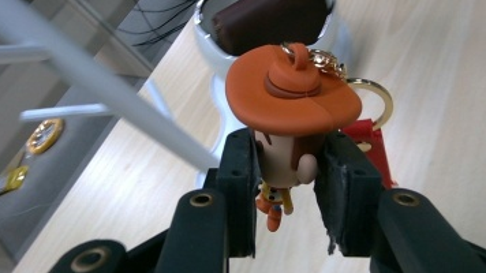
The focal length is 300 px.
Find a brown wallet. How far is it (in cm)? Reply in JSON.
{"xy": [279, 15], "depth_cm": 24.2}
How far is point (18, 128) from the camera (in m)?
1.328
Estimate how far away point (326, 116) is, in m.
0.075
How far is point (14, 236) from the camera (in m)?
1.711
